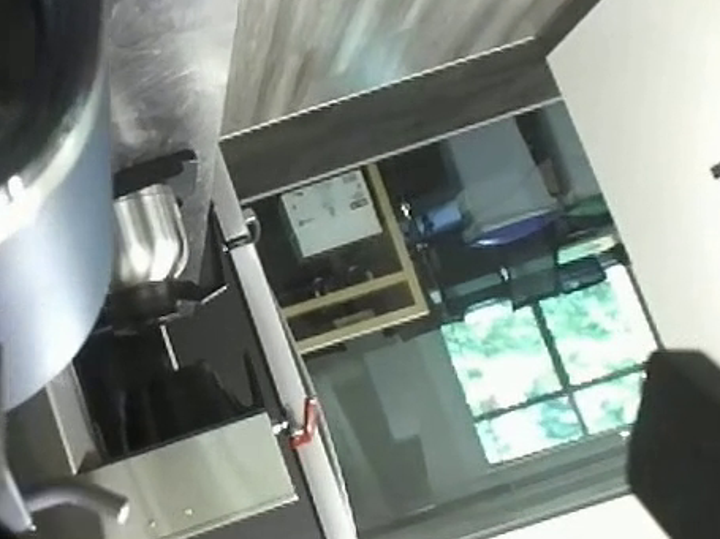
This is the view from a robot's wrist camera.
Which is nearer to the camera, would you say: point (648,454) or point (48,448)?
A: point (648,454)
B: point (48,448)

A

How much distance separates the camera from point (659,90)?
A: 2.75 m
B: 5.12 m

B

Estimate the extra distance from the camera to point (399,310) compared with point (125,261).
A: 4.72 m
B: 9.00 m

A

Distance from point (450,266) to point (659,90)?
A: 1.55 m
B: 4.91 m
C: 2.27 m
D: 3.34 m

A

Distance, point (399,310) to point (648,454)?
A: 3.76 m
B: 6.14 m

B

